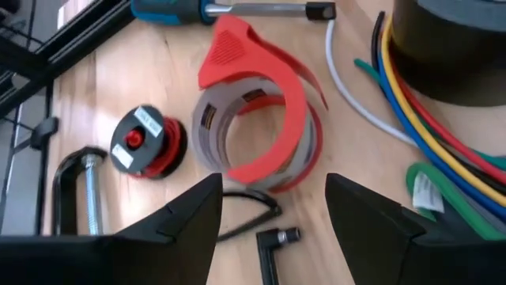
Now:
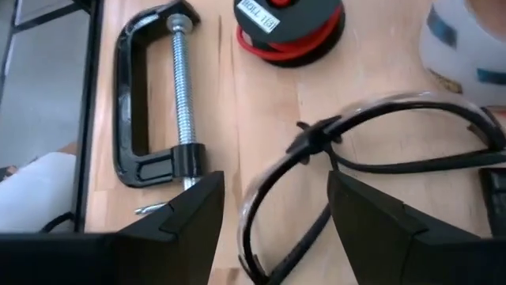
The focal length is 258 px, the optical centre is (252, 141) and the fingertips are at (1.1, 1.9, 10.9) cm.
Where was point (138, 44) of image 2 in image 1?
[68, 179]
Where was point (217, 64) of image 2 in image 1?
[118, 181]
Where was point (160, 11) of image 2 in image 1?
[76, 157]
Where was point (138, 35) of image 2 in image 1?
[66, 174]
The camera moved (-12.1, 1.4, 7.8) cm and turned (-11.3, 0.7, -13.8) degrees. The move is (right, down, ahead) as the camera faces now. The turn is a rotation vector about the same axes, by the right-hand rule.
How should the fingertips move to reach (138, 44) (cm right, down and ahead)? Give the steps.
Match in image 1: (68, 179)
Lens distortion: small
With the camera's turn undone = (68, 179) rotated by (11.3, -0.7, 13.8) degrees = (64, 82)
Disparity in x = 64 - 138 = -74 px
Pixels from centre = 64 - 252 = -188 px
Depth = (focal length * move right - pixels from centre * move ahead) / disparity = (258 * (-12.1) - (-188) * 7.8) / (-74) = (-3121.8 - (-1466.4)) / (-74) = -1655.4 / (-74) = 22.4 cm
Right of the camera = (x - centre x) * depth / focal length = (138 - 252) * 22.4 / 258 = -9.9 cm
Down from the camera = (y - centre y) * depth / focal length = (44 - 141) * 22.4 / 258 = -8.4 cm
Offset = (right, down, depth) - fingertips = (-9.9, -8.4, 22.4) - (1.1, 1.9, 10.9) = (-11.0, -10.3, 11.5) cm
Between the fingers? no
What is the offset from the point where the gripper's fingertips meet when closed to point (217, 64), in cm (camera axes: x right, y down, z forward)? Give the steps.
Match in image 1: (118, 181)
Lens distortion: small
With the camera's turn undone = (118, 181) rotated by (11.3, -0.7, 13.8) degrees = (114, 97)
Disparity in x = 114 - 217 = -103 px
Pixels from centre = 114 - 252 = -138 px
Depth = (focal length * move right - pixels from centre * move ahead) / disparity = (258 * (-12.1) - (-138) * 7.8) / (-103) = (-3121.8 - (-1076.4)) / (-103) = -2045.4 / (-103) = 19.9 cm
Right of the camera = (x - centre x) * depth / focal length = (217 - 252) * 19.9 / 258 = -2.7 cm
Down from the camera = (y - centre y) * depth / focal length = (64 - 141) * 19.9 / 258 = -5.9 cm
Offset = (right, down, depth) - fingertips = (-2.7, -5.9, 19.9) - (1.1, 1.9, 10.9) = (-3.8, -7.8, 9.0) cm
Between the fingers? no
